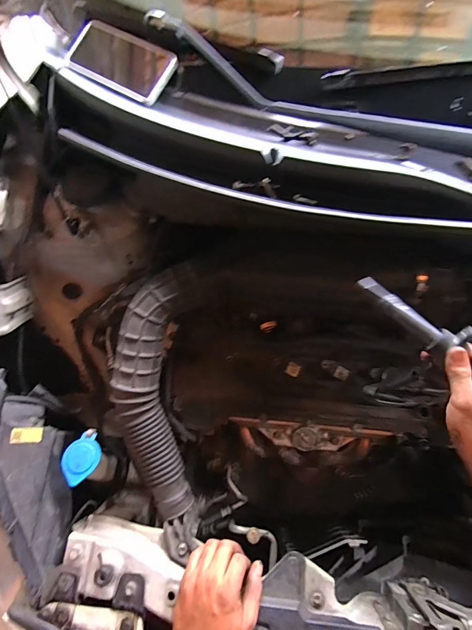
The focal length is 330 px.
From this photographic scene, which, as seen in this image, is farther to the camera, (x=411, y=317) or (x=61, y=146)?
(x=61, y=146)

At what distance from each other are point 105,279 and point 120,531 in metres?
0.439

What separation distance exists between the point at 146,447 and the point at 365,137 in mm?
539

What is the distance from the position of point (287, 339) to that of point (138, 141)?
388 millimetres

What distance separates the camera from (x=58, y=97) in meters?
0.515

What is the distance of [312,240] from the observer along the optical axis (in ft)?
1.685

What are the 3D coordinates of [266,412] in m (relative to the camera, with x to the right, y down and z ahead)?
(0.054, 0.175, 0.590)

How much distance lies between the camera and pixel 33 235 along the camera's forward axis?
1.932 feet

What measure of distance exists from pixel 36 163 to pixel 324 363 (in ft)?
2.081

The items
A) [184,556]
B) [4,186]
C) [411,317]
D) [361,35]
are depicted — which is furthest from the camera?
[361,35]

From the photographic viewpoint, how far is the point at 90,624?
16.68 inches

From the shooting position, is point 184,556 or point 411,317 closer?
point 411,317

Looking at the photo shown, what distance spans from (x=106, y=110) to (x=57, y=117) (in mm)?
111

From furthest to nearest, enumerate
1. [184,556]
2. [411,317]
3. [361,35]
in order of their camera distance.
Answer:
[361,35], [184,556], [411,317]

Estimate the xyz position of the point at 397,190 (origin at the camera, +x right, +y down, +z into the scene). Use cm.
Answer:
(23.0, -17.8, 47.0)

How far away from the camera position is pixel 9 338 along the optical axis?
593 millimetres

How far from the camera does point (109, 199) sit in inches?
23.11

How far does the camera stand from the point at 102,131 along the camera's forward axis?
0.493 metres

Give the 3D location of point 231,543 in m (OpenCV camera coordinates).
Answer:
(-0.006, 0.310, 0.447)

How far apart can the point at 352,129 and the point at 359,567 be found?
698 millimetres

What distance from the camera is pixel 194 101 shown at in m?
0.508

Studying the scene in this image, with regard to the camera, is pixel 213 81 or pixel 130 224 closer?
pixel 213 81

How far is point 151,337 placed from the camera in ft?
1.623
